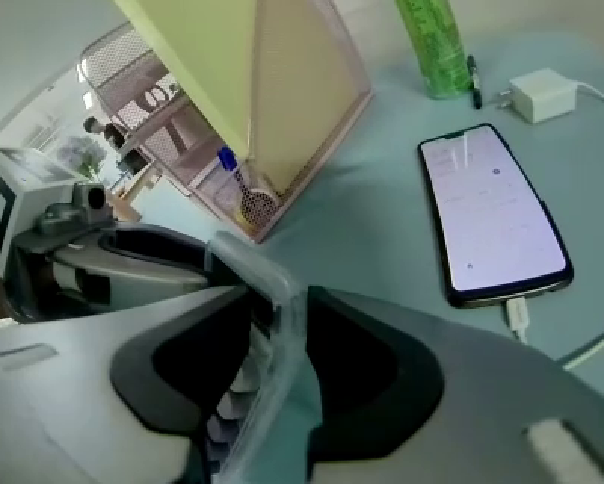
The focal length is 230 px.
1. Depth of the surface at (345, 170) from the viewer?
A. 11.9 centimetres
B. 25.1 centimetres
B.
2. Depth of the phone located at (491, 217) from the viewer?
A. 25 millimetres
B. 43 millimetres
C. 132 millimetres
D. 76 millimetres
C.
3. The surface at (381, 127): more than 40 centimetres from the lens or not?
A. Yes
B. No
B.
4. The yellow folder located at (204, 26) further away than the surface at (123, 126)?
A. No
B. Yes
A.
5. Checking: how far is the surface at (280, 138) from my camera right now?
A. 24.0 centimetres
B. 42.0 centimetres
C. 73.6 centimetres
A.
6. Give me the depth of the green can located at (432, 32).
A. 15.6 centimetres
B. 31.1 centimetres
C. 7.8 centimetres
A.
